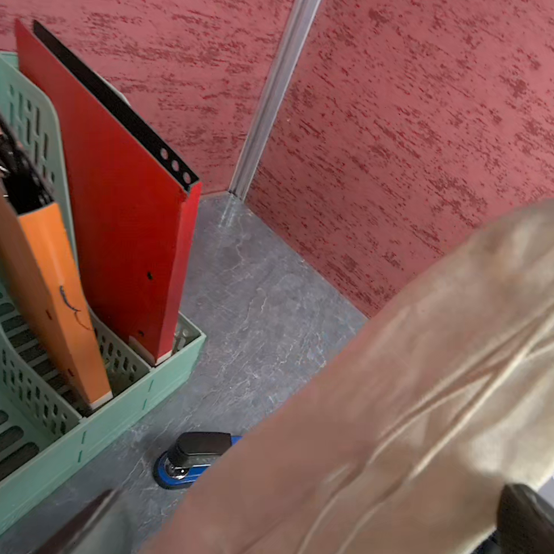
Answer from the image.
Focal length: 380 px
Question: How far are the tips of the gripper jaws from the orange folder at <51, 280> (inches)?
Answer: Approx. 8.3 inches

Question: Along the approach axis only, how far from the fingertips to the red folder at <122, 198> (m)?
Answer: Approx. 0.259 meters

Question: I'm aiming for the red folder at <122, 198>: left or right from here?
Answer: Left

